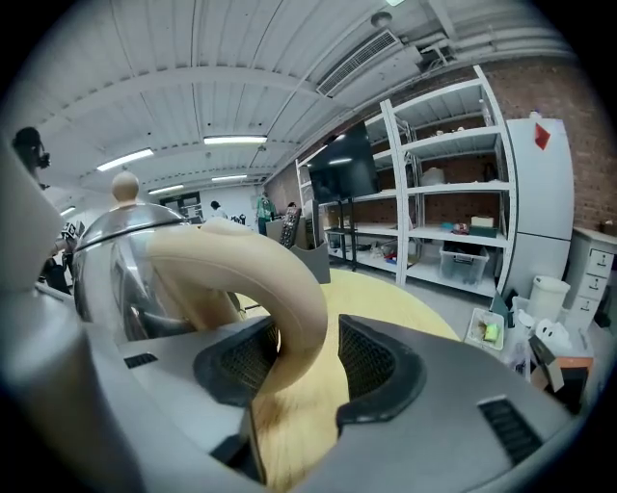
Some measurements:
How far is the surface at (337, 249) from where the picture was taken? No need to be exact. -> ~8 feet
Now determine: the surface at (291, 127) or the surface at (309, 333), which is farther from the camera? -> The surface at (291, 127)
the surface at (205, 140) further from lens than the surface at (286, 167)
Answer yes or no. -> No
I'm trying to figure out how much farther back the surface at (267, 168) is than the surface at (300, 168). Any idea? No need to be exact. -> ~5 feet
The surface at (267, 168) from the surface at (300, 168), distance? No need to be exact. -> ~8 feet
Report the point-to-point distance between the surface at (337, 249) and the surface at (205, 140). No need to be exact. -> ~10 feet
